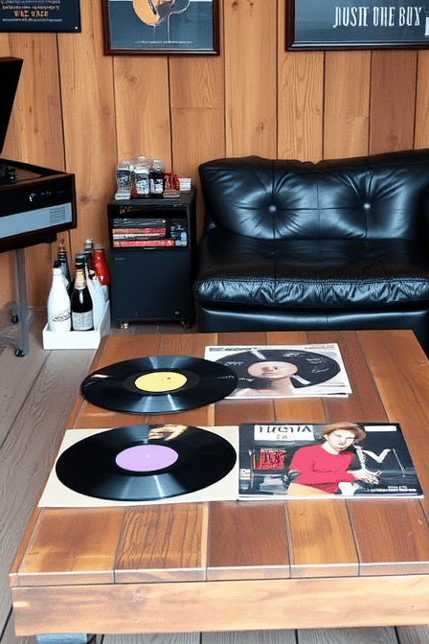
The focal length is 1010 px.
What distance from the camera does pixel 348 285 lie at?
3.43m

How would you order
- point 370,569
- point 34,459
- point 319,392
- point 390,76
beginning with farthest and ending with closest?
point 390,76, point 34,459, point 319,392, point 370,569

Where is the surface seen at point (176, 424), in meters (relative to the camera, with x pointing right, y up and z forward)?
(-0.08, -0.23, 2.30)

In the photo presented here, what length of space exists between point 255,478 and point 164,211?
2017mm

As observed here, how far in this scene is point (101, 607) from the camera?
1.83m

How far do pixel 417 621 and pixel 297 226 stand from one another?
2294 mm

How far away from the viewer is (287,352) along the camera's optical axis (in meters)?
2.69

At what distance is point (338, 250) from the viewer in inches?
148

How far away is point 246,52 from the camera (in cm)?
404

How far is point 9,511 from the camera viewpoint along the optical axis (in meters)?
2.88

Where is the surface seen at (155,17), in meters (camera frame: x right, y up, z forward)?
(-0.24, 1.22, 3.98)

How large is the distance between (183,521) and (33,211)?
6.63ft

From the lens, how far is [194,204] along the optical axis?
4112mm

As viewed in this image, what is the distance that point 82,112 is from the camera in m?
4.13

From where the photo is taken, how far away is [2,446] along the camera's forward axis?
324cm

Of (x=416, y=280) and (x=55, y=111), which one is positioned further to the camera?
(x=55, y=111)

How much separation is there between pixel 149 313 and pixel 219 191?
1.86ft

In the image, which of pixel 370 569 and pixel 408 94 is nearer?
pixel 370 569

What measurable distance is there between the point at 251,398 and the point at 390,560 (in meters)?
0.69

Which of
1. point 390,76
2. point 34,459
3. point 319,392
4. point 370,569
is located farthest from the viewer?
point 390,76

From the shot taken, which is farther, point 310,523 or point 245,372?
point 245,372

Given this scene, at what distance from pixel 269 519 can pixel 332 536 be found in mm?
127

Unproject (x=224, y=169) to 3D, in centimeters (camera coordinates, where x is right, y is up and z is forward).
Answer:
(4, 60, 397)
